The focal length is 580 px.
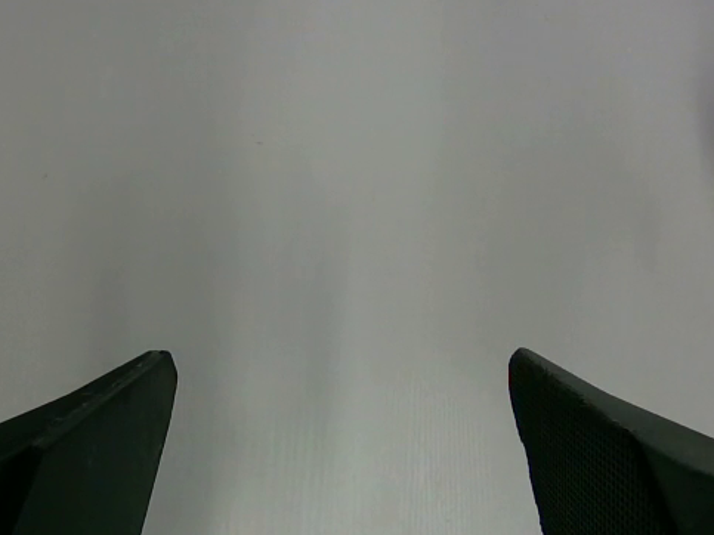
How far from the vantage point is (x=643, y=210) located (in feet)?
1.537

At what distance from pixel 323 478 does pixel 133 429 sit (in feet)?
0.851

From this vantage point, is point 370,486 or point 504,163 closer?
point 370,486

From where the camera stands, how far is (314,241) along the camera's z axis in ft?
1.278

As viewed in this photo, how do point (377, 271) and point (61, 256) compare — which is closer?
point (61, 256)

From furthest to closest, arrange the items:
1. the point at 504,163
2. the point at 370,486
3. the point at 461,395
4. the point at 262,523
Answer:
the point at 504,163, the point at 461,395, the point at 370,486, the point at 262,523

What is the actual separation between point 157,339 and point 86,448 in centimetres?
26.1

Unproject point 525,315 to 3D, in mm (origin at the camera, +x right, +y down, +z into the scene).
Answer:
(121, 35, 420)

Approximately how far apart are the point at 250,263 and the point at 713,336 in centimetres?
36.6

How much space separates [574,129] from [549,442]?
39.9 cm

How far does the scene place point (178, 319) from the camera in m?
0.355

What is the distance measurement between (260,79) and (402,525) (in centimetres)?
31.5

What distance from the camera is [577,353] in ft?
1.396

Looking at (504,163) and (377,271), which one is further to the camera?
(504,163)

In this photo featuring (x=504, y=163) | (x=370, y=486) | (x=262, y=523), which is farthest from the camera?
(x=504, y=163)

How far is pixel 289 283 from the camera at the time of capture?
14.91 inches

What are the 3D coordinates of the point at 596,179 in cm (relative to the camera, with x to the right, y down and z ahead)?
(18.7, -6.9, 46.2)

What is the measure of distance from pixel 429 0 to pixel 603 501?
17.18 inches

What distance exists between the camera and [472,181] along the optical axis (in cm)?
43.2

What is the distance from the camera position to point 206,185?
1.239 ft

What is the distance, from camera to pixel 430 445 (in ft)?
1.252

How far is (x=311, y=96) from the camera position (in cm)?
41.1

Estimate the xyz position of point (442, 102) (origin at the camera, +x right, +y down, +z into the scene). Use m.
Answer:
(0.064, -0.123, 0.439)
